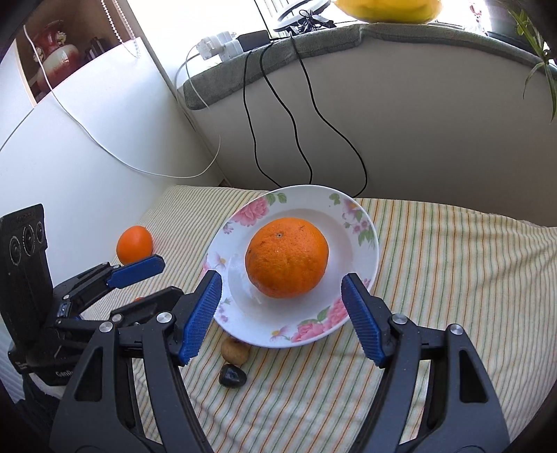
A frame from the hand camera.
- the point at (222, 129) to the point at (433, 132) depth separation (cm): 20.0
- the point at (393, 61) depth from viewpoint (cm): 20.7
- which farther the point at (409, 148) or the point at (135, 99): point at (135, 99)
